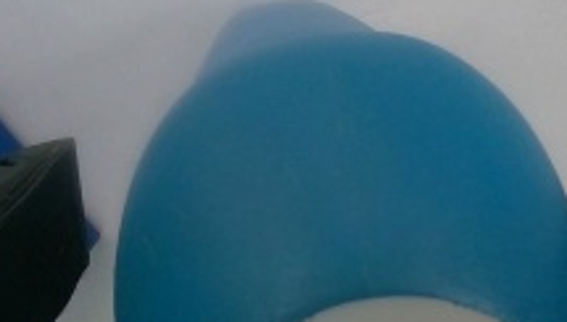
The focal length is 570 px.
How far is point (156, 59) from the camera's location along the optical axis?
8.28 inches

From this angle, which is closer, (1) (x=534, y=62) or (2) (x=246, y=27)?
(2) (x=246, y=27)

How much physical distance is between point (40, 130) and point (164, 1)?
0.068 metres

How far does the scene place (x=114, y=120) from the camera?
216mm

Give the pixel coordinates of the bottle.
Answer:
(352, 204)

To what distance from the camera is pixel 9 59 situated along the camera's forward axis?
20.7 centimetres

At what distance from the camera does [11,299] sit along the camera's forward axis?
77 millimetres

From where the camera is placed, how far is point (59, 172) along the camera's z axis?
92 millimetres

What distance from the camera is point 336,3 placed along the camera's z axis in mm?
209

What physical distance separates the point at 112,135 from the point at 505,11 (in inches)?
6.15

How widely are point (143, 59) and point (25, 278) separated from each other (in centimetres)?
14.2

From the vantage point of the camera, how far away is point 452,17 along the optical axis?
21.3 cm

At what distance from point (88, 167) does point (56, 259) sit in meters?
0.136

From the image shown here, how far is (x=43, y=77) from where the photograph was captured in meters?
0.210

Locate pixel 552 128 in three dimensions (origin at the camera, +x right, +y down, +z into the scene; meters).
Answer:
(0.107, -0.013, 0.227)

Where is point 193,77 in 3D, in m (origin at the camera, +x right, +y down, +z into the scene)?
(-0.034, -0.031, 0.213)
